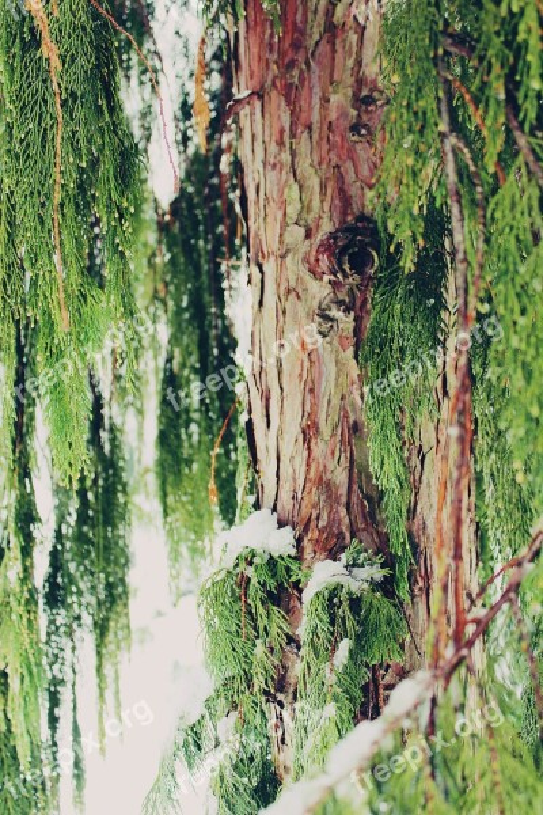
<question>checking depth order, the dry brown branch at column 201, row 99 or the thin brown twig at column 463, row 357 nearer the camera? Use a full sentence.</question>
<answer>The dry brown branch at column 201, row 99 and the thin brown twig at column 463, row 357 differ in depth, and the closer of them is the thin brown twig.</answer>
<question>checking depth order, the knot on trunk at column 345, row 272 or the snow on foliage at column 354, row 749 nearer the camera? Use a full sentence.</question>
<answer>The knot on trunk at column 345, row 272 and the snow on foliage at column 354, row 749 differ in depth, and the closer of them is the snow on foliage.</answer>
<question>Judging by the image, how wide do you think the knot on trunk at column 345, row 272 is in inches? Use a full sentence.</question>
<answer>To fit around the knot on trunk at column 345, row 272, the fingers should spread 2.3 inches.</answer>
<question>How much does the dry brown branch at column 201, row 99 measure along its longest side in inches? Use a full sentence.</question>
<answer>Lengthwise, the dry brown branch at column 201, row 99 comes in at around 4.8 inches.</answer>
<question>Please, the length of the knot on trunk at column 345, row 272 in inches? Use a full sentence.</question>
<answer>A ruler laid along the knot on trunk at column 345, row 272 would read about 5.0 inches.</answer>
